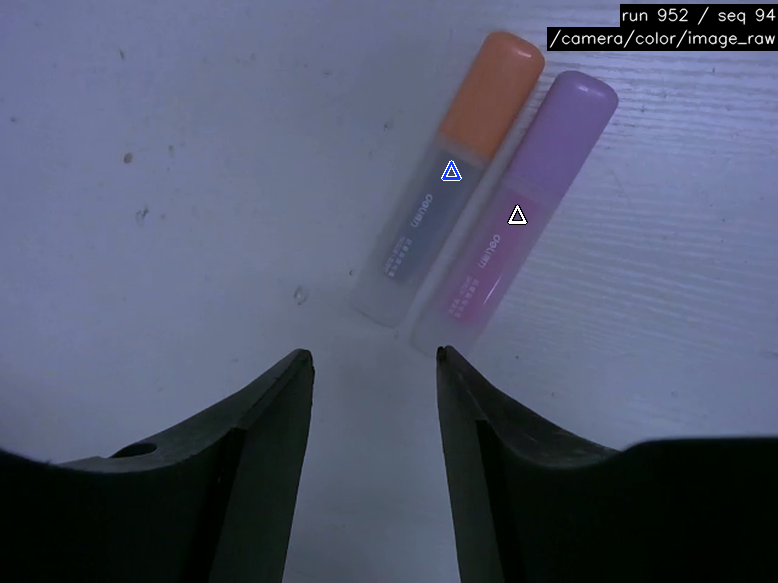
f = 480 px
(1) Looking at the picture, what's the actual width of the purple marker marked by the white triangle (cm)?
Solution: Around 2.3 cm across.
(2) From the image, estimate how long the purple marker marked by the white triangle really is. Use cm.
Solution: Roughly 11.2 cm.
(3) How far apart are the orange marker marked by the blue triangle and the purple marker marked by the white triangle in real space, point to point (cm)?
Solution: ~2.9 cm
